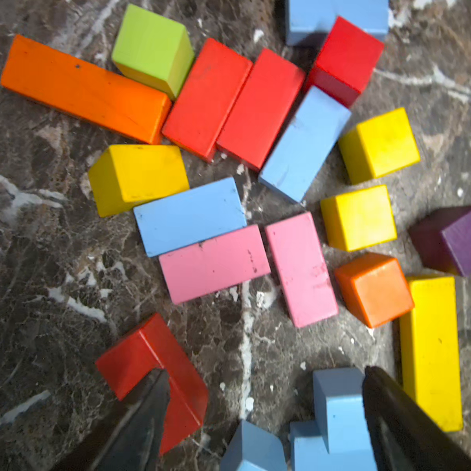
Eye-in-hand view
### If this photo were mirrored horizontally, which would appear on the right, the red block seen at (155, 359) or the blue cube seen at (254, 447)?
The red block

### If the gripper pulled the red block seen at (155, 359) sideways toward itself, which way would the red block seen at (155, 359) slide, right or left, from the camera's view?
Right

